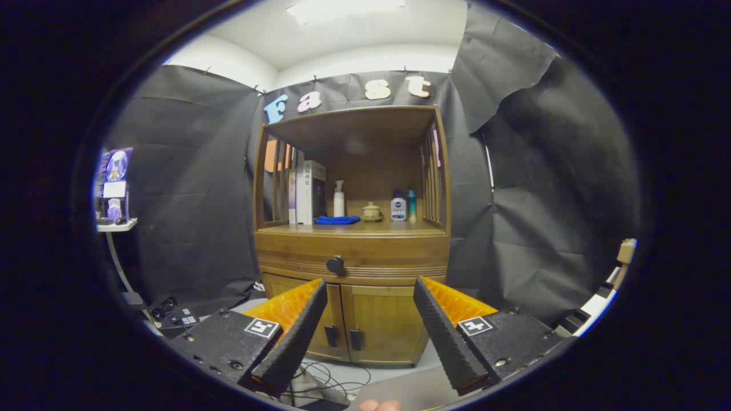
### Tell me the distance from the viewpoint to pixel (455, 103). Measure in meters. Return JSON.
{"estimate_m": 0.983}

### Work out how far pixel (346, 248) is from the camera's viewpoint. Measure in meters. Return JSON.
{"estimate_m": 0.440}

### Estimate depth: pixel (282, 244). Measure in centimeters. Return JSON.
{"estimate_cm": 46.1}

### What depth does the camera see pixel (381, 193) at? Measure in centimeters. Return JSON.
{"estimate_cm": 78.9}

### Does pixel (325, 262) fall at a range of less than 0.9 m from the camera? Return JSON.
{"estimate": true}

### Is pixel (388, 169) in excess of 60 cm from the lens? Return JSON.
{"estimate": true}

